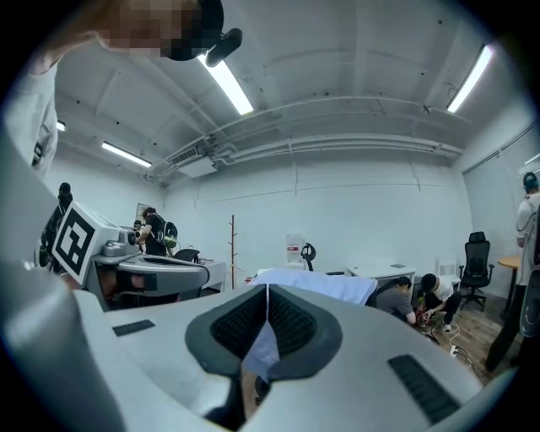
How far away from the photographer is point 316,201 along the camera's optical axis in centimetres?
209.3

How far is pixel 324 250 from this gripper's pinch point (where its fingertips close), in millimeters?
2091

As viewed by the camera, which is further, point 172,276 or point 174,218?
point 174,218

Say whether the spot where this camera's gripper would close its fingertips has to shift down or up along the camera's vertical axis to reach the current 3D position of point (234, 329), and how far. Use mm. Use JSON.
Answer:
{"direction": "down", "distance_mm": 40}

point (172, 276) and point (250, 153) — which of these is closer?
point (172, 276)

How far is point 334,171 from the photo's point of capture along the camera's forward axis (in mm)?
2063

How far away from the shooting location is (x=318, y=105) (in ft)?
5.838

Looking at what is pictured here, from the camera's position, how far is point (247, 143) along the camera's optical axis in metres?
2.423

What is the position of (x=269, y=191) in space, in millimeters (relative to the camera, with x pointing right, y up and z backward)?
(-12, 514, -2382)

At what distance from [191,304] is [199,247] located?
311.2 centimetres

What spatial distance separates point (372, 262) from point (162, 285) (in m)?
2.430

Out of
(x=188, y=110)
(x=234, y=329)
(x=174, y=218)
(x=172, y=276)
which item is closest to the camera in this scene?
(x=234, y=329)

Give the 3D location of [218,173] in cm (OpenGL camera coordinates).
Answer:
(-123.1, 107.7, -284.3)

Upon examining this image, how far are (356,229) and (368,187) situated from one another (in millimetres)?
768

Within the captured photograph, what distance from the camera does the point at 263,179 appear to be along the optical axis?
2.458 m

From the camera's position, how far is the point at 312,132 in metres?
2.176

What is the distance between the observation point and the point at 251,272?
2251 millimetres

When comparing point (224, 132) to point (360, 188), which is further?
point (224, 132)

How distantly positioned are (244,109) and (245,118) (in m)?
0.250

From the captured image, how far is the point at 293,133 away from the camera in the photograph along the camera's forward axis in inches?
89.63

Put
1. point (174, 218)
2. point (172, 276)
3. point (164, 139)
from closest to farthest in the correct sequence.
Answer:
point (172, 276)
point (164, 139)
point (174, 218)

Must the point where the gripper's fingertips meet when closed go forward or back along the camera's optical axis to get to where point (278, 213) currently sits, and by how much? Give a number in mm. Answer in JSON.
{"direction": "forward", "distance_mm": 2152}

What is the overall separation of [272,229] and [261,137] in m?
1.889

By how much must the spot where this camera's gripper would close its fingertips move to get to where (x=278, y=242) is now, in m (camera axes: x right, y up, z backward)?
(0.157, -0.373, -2.076)

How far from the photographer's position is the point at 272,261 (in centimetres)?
216.7

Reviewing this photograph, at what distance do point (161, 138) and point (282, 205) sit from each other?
309.5 cm

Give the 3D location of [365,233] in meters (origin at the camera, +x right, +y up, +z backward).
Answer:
(1.538, -0.244, -1.762)
